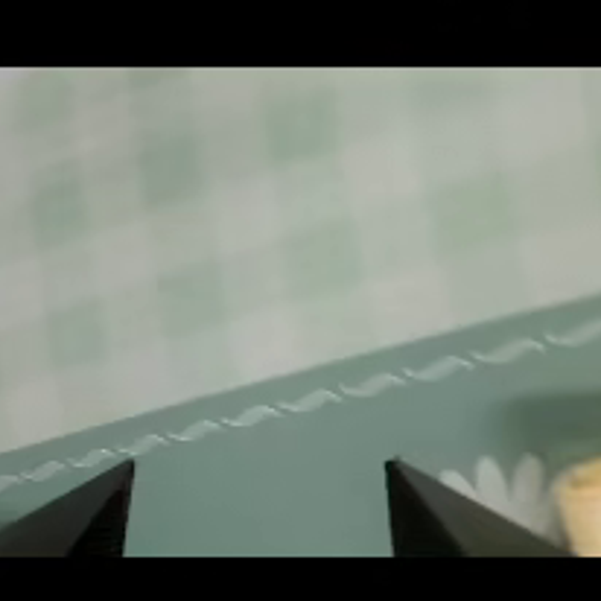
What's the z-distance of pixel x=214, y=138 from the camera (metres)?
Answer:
0.426 m
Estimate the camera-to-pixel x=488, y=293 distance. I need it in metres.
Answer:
0.372 m
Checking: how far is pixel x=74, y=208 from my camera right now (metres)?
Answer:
0.440 m
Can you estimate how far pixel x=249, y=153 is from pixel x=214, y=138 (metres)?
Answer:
0.026 m
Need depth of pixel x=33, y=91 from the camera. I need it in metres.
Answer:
0.453 m
